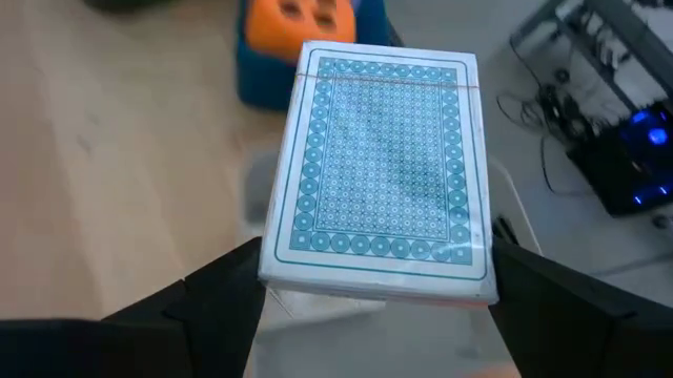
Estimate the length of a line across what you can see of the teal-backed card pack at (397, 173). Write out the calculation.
Actual span: about 6.4 cm
Edges: (279, 163), (487, 181)
Span in the image = sqrt((487 - 279)^2 + (181 - 163)^2) = 209 px
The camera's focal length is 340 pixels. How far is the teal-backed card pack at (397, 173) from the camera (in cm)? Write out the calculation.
Depth = focal length * actual span / span in the image = 340 * 6.4 / 209 = 10.4 cm
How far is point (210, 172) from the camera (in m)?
0.255
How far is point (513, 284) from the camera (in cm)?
8.4
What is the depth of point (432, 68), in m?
0.124
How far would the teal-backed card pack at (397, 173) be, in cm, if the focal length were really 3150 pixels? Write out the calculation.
Depth = focal length * actual span / span in the image = 3150 * 6.4 / 209 = 96.5 cm
